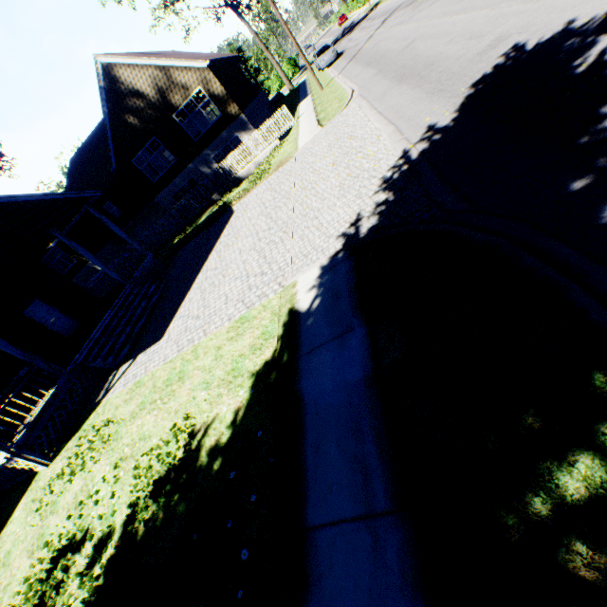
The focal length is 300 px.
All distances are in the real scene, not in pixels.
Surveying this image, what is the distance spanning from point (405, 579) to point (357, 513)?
0.59 meters

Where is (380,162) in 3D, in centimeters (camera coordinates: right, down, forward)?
(190, -347, 747)

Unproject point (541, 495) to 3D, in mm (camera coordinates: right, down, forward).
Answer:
(1642, 1327, 2098)

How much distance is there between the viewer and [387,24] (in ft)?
74.2

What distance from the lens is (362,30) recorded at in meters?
31.2

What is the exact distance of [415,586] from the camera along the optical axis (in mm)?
2209

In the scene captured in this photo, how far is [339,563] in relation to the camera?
2.60 m

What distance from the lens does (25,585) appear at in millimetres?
5617

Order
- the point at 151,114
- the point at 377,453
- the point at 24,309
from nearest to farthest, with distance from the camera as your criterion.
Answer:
1. the point at 377,453
2. the point at 24,309
3. the point at 151,114

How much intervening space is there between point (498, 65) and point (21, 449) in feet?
50.5

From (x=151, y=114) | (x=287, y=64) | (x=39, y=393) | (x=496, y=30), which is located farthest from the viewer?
(x=287, y=64)

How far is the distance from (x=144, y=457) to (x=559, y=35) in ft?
38.0

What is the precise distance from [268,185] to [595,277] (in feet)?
41.7

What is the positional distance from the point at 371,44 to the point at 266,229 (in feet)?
67.6

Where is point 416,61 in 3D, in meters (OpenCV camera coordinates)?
(4.21, -9.01, 11.28)

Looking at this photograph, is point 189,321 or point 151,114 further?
point 151,114

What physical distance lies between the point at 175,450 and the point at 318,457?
10.4 feet

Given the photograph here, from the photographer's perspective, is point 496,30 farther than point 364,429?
Yes

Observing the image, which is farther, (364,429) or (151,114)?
(151,114)

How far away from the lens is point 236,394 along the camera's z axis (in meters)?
5.25

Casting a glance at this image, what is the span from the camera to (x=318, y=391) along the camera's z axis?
3.98m

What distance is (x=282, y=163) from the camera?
48.8 ft

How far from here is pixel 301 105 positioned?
23.5m
